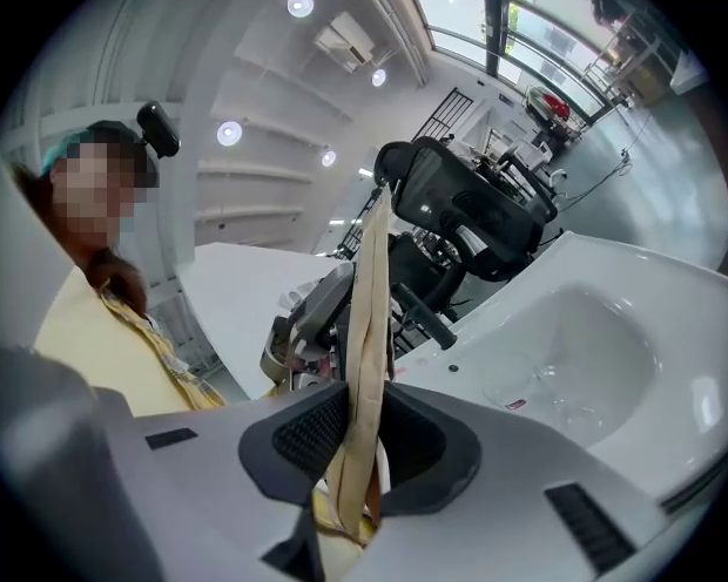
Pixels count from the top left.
How far back from the lens is the spot at pixel (216, 196)?
347 cm

I need to know if the spot at pixel (369, 288) is closer than 5 cm to the camera. (Y/N)
N

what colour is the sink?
the sink is white.

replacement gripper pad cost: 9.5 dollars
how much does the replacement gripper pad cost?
the replacement gripper pad costs 9.5 dollars.

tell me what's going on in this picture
a gripper holds a flat tan item upright next to a basin, with a person off to the left and office chairs in a bright room behind.

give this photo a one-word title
workshop

